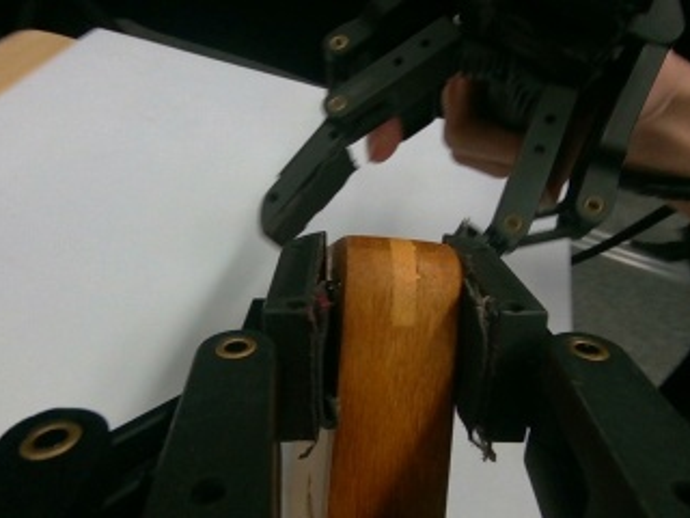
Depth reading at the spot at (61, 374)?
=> About 26 cm from the camera.
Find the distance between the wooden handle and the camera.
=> Somewhere near 8 cm.
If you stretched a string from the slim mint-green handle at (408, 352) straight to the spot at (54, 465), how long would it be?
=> No slim mint-green handle in view, so I can't say.
